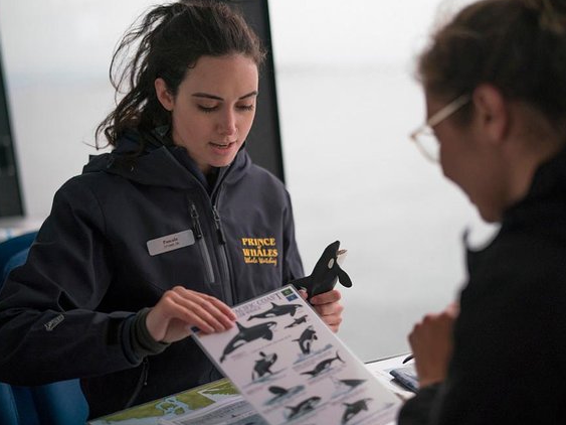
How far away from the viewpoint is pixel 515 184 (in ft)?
2.97

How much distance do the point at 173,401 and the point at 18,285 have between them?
0.38m

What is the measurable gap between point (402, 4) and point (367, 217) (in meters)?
2.01

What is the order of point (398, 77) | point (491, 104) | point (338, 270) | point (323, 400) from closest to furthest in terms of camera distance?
point (491, 104) < point (323, 400) < point (338, 270) < point (398, 77)

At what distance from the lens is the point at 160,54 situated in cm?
171

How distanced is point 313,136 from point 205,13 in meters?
2.63

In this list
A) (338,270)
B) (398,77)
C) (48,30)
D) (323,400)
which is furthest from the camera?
(48,30)

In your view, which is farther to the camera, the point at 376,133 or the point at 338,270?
the point at 376,133

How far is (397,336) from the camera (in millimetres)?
4227

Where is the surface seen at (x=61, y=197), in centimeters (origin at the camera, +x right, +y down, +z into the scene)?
(-46, -3, 160)

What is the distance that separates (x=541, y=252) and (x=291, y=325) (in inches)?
24.8

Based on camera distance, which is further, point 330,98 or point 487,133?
point 330,98

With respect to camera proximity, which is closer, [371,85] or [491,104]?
[491,104]

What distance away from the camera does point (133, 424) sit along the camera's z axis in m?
1.40

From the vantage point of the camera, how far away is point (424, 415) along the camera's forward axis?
938mm

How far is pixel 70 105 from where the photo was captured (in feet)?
16.6

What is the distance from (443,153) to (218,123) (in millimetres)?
759

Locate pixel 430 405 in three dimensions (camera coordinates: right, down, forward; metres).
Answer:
(0.19, 0.24, 0.95)

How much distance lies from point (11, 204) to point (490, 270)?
4.50m

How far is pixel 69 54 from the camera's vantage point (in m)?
5.13

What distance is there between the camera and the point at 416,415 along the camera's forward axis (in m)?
0.94

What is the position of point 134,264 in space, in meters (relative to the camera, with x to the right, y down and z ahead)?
(-0.32, 0.11, 1.61)

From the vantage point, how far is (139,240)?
1.63 metres
